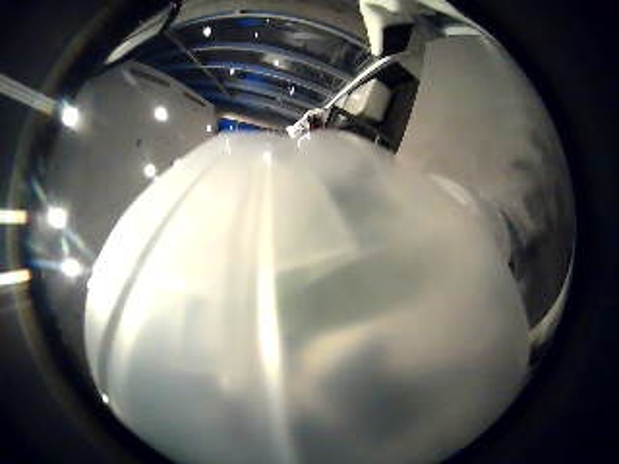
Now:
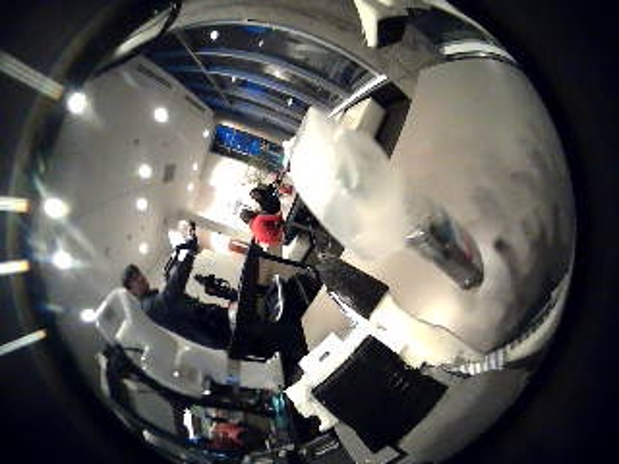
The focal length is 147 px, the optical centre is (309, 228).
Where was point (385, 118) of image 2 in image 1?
[392, 101]
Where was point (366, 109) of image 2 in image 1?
[371, 91]
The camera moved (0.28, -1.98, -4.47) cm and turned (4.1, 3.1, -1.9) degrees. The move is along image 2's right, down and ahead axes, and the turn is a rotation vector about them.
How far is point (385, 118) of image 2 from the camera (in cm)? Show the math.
Match in image 1: (392, 101)
Lens distortion: too large to triangulate
Estimated depth ~ 129.8 cm
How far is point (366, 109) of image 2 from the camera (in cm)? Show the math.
Match in image 1: (371, 91)
Lens distortion: too large to triangulate
Estimated depth ~ 119.1 cm
